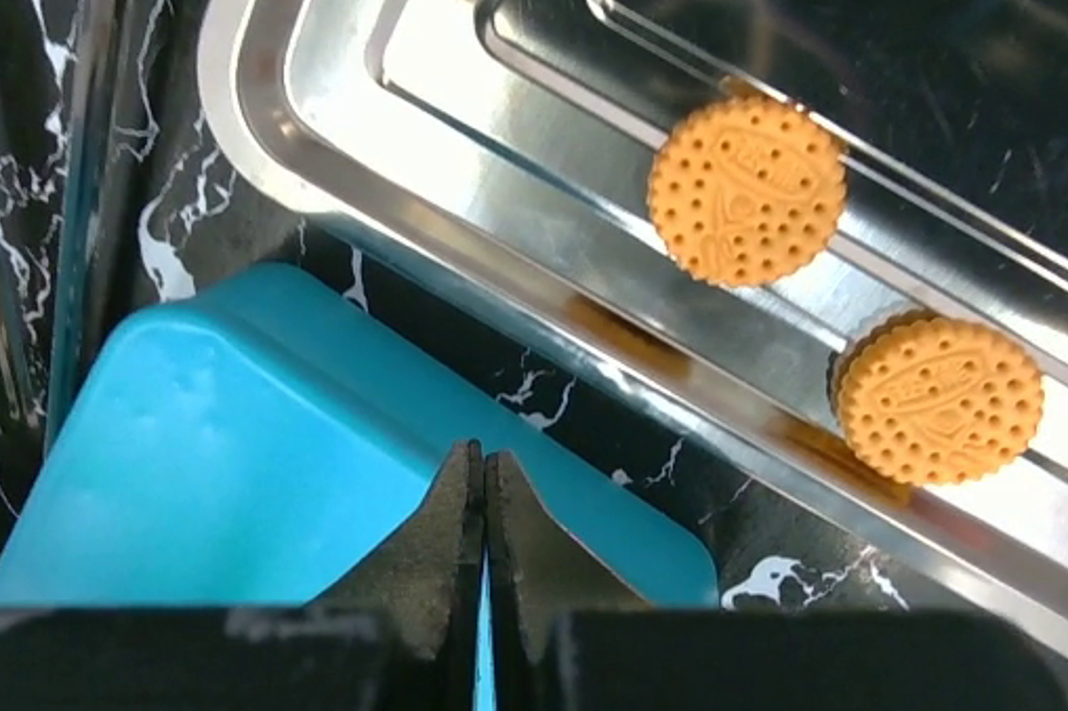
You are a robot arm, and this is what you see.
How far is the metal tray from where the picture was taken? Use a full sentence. The z-distance from the camera to the metal tray is 219 mm.
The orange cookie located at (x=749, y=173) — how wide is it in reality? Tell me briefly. The orange cookie located at (x=749, y=173) is roughly 47 mm across.
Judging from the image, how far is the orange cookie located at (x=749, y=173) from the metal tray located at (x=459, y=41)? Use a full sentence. The distance separating the orange cookie located at (x=749, y=173) and the metal tray located at (x=459, y=41) is roughly 84 mm.
